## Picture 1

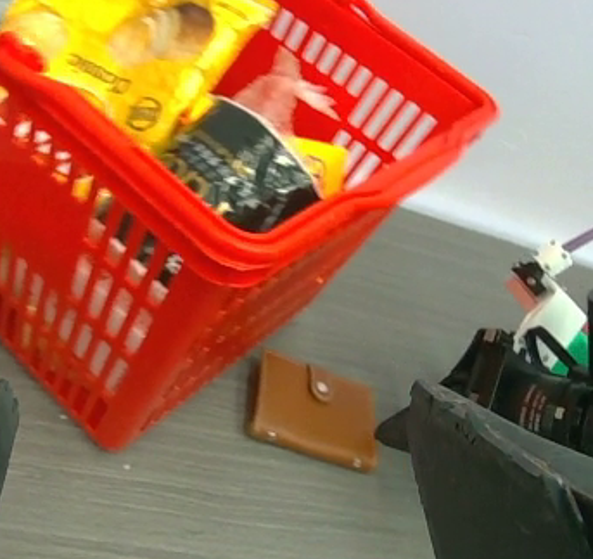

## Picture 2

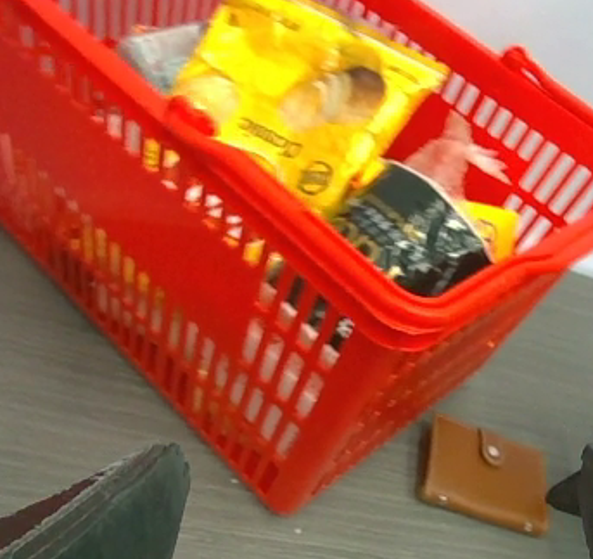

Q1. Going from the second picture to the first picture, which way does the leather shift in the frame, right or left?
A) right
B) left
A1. B) left

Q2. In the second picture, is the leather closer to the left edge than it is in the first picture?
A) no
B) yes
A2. A) no

